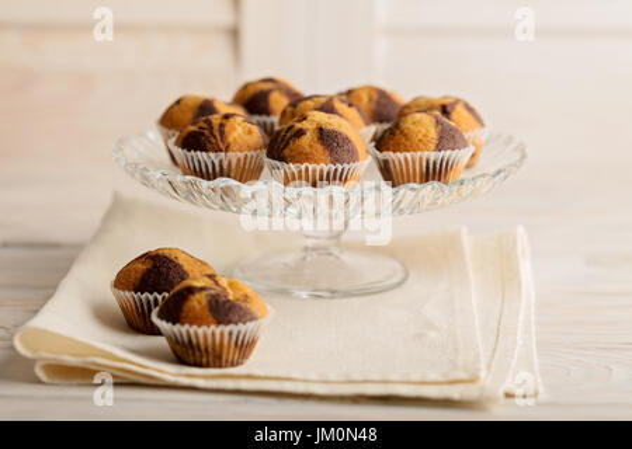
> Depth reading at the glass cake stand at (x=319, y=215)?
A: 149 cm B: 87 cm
B
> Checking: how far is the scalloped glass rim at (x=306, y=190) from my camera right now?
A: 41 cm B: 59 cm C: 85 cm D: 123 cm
C
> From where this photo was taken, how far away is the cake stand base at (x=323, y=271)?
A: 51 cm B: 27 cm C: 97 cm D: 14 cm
C
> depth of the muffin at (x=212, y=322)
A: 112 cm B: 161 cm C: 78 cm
C
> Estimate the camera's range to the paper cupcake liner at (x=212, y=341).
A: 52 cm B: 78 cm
B
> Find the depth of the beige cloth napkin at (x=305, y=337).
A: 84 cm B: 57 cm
A
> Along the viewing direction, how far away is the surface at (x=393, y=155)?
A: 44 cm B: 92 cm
B
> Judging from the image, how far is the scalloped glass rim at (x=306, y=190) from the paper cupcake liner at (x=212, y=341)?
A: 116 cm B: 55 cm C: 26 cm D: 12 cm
D
